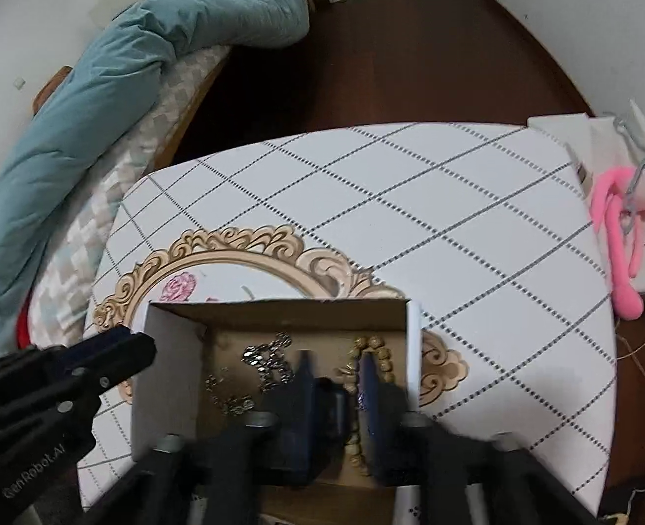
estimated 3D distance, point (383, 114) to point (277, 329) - 90.1 cm
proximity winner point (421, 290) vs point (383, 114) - point (421, 290)
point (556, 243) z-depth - 18.8 cm
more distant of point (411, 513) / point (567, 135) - point (567, 135)
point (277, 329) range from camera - 22.3 cm
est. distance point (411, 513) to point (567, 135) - 71.7 cm
